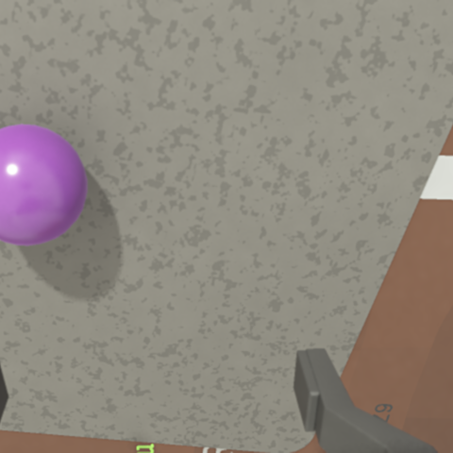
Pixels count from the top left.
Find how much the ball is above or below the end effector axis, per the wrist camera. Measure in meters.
That's 0.033 m up, gripper frame.
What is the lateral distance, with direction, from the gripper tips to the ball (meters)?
About 0.040 m left, I think.
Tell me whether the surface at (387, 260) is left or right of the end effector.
From what I can see, right.
